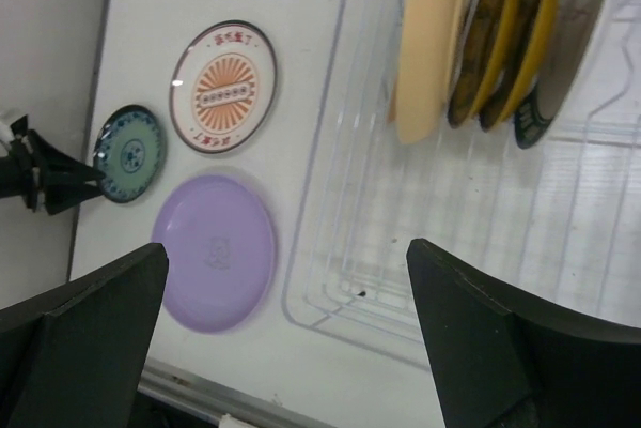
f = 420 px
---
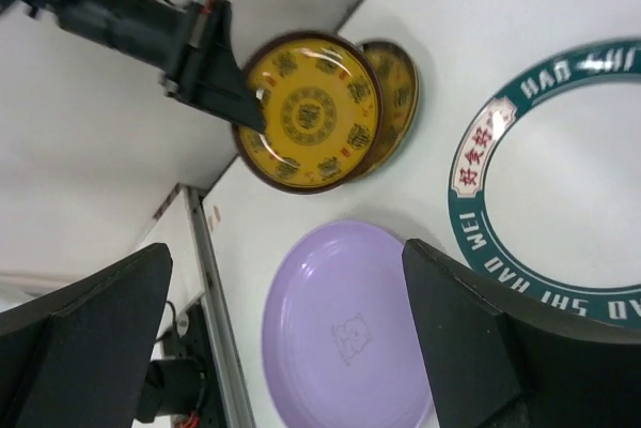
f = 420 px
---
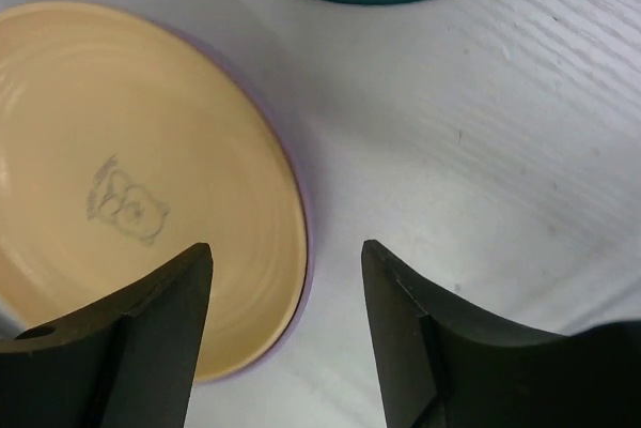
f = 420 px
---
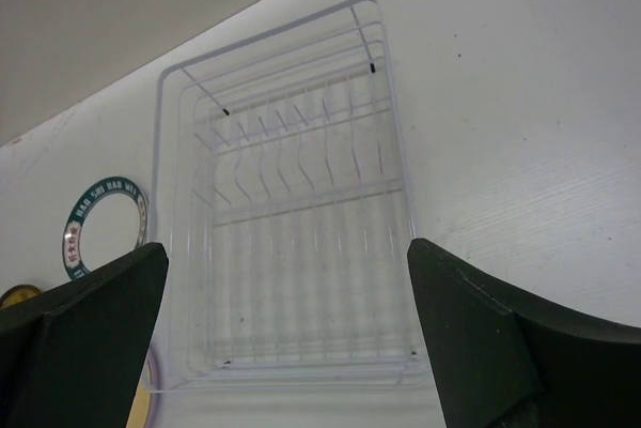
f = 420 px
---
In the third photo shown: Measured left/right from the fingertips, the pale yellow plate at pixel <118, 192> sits 95 mm left.
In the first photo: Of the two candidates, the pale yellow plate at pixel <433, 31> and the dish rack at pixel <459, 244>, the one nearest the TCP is the pale yellow plate.
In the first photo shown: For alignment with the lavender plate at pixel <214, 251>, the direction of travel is left.
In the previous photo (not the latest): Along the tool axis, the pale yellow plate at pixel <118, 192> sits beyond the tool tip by 69 mm.
